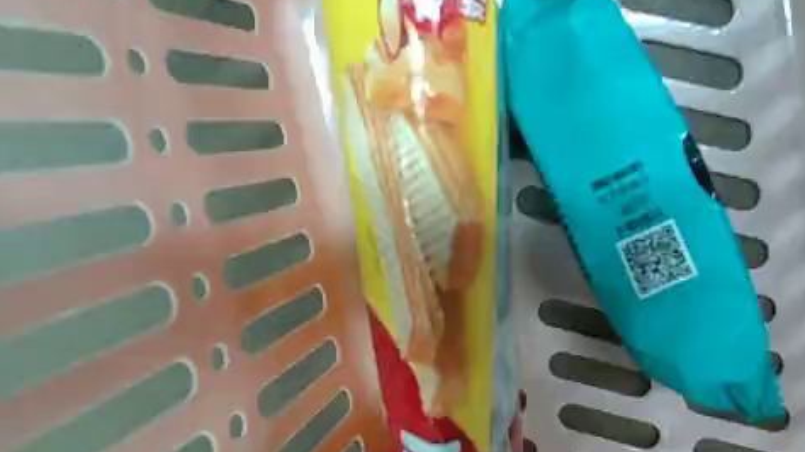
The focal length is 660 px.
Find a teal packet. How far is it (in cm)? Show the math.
Pixel: (632, 245)
Edges: (562, 215), (699, 151)
Size in the image = sqrt((699 - 562)^2 + (215 - 151)^2) = 151 px
Physical size ≈ 3.5 cm
Distance from the camera = focal length * physical size / size in the image = 660 * 3.5 / 151 = 15.3 cm
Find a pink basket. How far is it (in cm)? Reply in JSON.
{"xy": [95, 271], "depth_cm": 11.9}
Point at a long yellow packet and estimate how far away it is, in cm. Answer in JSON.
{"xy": [411, 184], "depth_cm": 10.0}
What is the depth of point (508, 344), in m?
0.180
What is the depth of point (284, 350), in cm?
17.7
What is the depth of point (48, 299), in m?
0.109
